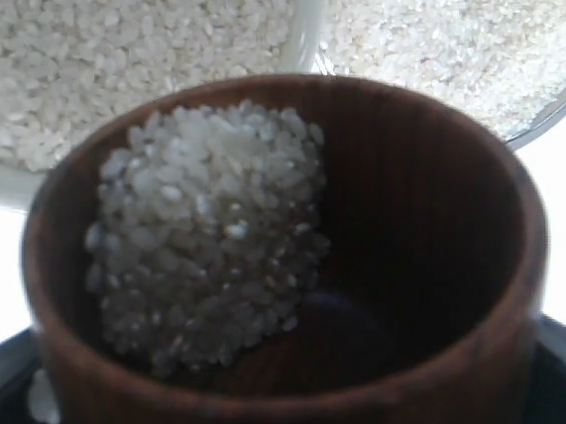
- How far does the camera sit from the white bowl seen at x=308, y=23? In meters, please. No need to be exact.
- 0.15 m
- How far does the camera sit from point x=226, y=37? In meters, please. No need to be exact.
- 0.14 m
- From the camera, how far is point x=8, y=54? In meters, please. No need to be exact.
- 0.12 m
